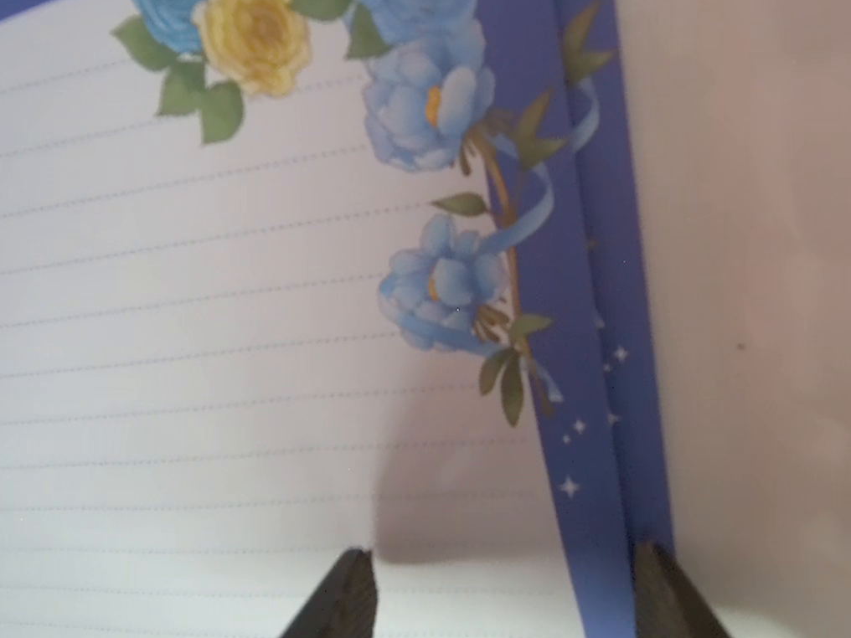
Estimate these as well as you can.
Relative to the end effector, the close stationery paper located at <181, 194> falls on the left.
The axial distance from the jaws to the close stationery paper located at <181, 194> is 2.6 cm.
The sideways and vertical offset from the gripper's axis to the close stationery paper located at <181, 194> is 5.6 cm to the left and 5.5 cm up.
